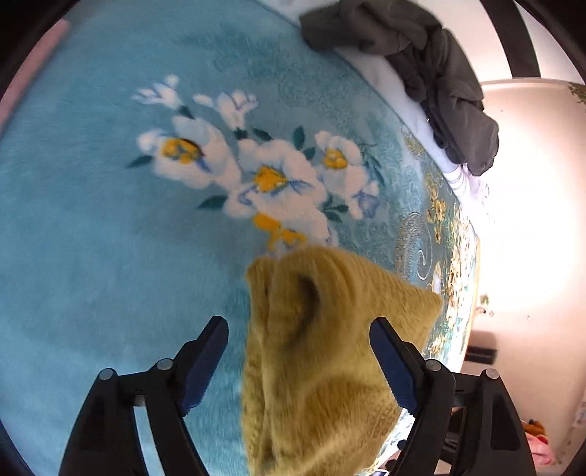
Give me the depth of the spot at [147, 88].
Options: 8.6 cm | 5.0 cm
Answer: 8.6 cm
From where the camera sits, does the spot at [154, 93] lie nearer than the spot at [326, 80]?
Options: Yes | No
Answer: Yes
Find the distance between the spot at [200, 265] and the camera.
Options: 12.0 cm | 5.9 cm | 2.9 cm
Answer: 12.0 cm
Report the depth value at the spot at [465, 136].
Options: 9.6 cm | 37.1 cm | 23.7 cm | 15.1 cm
Answer: 23.7 cm
